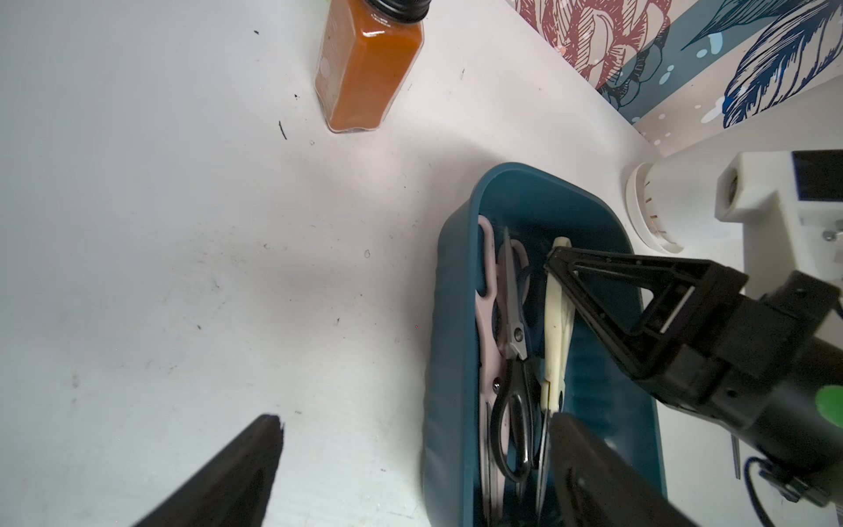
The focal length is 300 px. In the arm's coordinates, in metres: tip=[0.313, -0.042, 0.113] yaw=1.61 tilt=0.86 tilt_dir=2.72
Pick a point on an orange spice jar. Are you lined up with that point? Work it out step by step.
Orange spice jar: at (373, 39)
Where the gripper would land if it went straight down: (340, 388)
Error right in the image ≈ -0.015 m, ignoring height (the point only appears right of the landing spot because of the viewpoint)
Error up in the image ≈ 0.165 m
Image right, in the arm's axes = (cos(yaw), sin(yaw)) = (cos(1.61), sin(1.61)) = (-0.039, 0.999)
Image up, in the arm's axes = (-sin(yaw), cos(yaw)) = (-0.999, -0.039)
Move = error right × image right + error up × image up = -0.015 × (-0.039, 0.999) + 0.165 × (-0.999, -0.039) = (-0.164, -0.021) m
Goal = tip + move = (0.313, -0.042) + (-0.164, -0.021) = (0.149, -0.063) m
Distance to move = √((-0.164)² + (-0.021)²) = 0.165 m
Lined up (within 0.02 m)? 0.165 ≥ 0.02, so no
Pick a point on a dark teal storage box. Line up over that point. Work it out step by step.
Dark teal storage box: at (519, 196)
Where the gripper would land if it went straight down: (340, 388)
Error right in the image ≈ 0.120 m
Error up in the image ≈ 0.129 m
Image right, in the arm's axes = (cos(yaw), sin(yaw)) = (cos(1.61), sin(1.61)) = (-0.039, 0.999)
Image up, in the arm's axes = (-sin(yaw), cos(yaw)) = (-0.999, -0.039)
Move = error right × image right + error up × image up = 0.120 × (-0.039, 0.999) + 0.129 × (-0.999, -0.039) = (-0.134, 0.115) m
Goal = tip + move = (0.313, -0.042) + (-0.134, 0.115) = (0.179, 0.073) m
Distance to move = √((-0.134)² + 0.115²) = 0.177 m
Lined up to begin with (within 0.02 m)? 0.177 ≥ 0.02, so no
